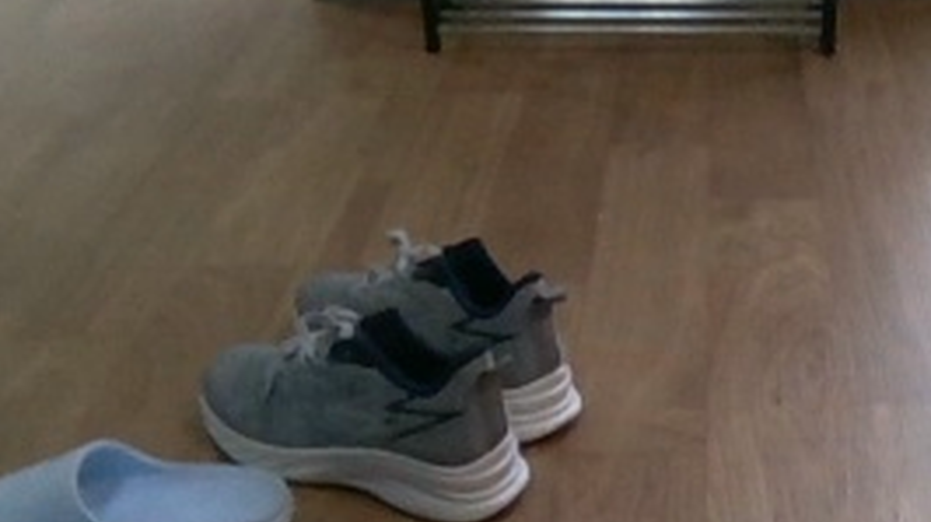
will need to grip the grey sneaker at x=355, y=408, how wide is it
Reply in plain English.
I'd estimate 12cm.
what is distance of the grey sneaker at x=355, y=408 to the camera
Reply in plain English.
It's 95cm away.
